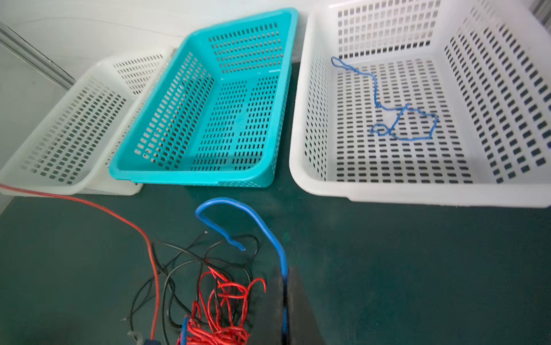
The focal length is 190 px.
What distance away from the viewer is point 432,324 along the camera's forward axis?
19.9 centimetres

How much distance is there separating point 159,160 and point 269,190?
0.21 m

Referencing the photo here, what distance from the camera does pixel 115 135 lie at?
0.32 meters

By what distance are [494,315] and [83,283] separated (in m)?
0.57

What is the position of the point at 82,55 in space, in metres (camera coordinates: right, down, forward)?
(-0.580, -0.296, 0.552)

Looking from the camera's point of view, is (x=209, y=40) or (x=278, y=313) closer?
(x=278, y=313)

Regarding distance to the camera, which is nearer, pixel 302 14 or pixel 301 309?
pixel 301 309

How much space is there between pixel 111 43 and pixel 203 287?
61.9 cm

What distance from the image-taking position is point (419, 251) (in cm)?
23.1

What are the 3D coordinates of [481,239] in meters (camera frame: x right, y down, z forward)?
(0.225, 0.079, 0.221)

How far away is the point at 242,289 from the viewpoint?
0.824 feet

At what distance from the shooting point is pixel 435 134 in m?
0.29

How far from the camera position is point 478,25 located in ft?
0.91

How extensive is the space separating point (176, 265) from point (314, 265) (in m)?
0.21

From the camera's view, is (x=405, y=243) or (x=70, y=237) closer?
(x=405, y=243)

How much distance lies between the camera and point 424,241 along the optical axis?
0.770ft

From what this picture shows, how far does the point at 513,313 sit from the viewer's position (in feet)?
0.62

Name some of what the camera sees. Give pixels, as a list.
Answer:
- blue cable (260, 222)
- black cable (178, 254)
